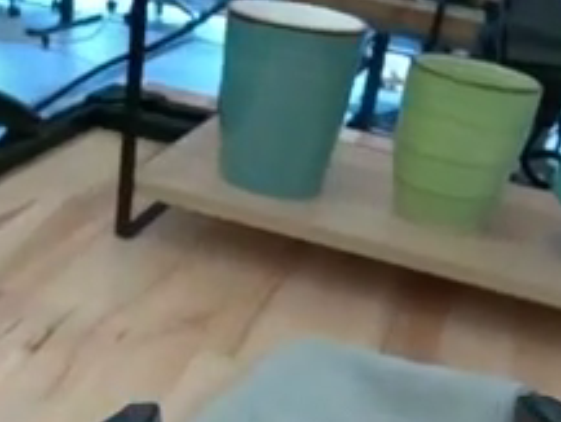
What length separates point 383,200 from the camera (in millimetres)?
618

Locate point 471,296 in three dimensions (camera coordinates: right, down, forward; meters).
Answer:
(0.137, 0.062, 0.603)

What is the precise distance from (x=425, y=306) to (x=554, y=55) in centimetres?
23.7

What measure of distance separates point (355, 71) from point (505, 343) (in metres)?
0.204

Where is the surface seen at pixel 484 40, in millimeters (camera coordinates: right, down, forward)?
(167, -139, 710)

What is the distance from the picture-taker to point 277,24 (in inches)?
21.26

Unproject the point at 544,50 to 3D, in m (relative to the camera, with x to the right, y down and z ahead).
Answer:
(0.204, -0.123, 0.670)

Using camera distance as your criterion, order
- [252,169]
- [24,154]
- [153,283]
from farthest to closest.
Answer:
[24,154], [252,169], [153,283]

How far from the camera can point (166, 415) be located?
41.2cm

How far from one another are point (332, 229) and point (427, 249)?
64 millimetres

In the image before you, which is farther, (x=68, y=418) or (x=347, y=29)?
(x=347, y=29)

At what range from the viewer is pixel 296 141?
0.572 m

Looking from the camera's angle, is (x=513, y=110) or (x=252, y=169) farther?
(x=252, y=169)

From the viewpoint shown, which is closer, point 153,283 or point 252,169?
point 153,283

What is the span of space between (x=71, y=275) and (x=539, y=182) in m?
0.413

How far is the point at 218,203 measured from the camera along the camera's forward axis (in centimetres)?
57.0

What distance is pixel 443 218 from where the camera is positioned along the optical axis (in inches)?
22.89

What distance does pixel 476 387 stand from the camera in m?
0.404

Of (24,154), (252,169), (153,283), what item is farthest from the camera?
(24,154)

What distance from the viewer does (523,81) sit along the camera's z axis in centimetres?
57.2

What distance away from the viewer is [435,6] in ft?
6.506

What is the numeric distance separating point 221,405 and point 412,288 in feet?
0.767

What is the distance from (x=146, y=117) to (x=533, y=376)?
45.4 centimetres
